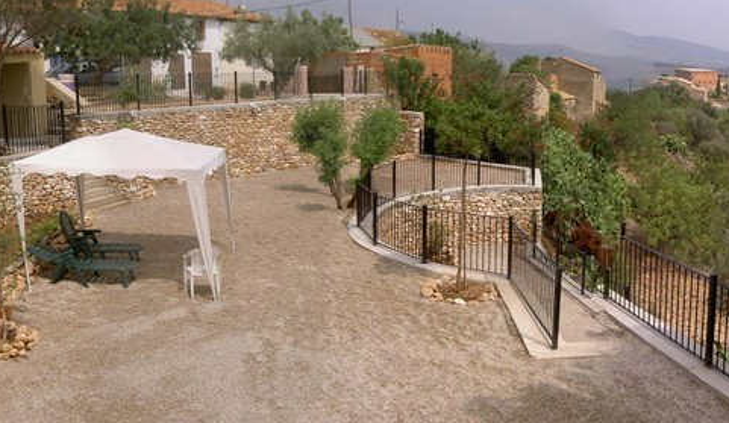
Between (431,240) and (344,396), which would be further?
(431,240)

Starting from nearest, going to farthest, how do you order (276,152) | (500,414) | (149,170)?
(500,414)
(149,170)
(276,152)

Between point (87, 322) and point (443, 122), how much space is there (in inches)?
714

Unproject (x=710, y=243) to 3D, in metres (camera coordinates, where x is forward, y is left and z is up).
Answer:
(22.85, -9.76, -0.90)

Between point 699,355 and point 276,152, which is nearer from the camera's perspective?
point 699,355

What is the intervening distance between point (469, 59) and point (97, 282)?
28853mm

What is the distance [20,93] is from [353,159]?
10.9 m

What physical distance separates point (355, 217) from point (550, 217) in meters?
6.55

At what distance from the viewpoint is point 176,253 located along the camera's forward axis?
14.1 meters

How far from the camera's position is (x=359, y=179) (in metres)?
19.4

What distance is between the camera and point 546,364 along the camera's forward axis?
9.41 m

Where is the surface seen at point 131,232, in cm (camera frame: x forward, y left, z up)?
(1560, 457, -41)

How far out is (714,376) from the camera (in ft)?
29.3

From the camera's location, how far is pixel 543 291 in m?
10.8

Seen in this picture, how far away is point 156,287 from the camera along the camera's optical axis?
12.1m

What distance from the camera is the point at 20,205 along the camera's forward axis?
11.3 metres

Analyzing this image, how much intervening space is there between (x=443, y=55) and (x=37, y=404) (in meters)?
28.1

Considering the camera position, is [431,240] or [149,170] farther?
[431,240]

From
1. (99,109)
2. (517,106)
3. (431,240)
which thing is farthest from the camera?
(517,106)

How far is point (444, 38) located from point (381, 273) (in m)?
34.8

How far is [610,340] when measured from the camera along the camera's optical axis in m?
10.2

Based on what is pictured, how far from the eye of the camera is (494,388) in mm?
8667

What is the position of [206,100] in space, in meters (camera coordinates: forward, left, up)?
(24.90, 4.94, 3.46)
